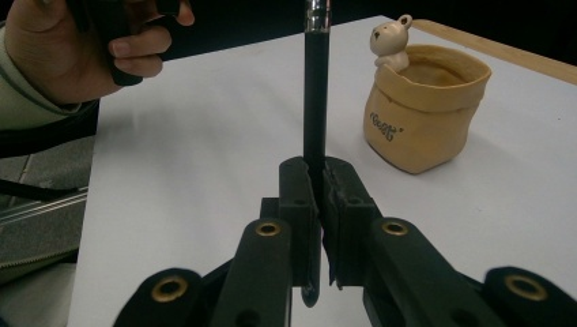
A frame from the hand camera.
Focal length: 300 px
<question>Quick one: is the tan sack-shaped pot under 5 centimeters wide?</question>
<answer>No.</answer>
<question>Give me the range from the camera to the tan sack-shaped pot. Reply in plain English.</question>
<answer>Close to 20 centimeters.</answer>
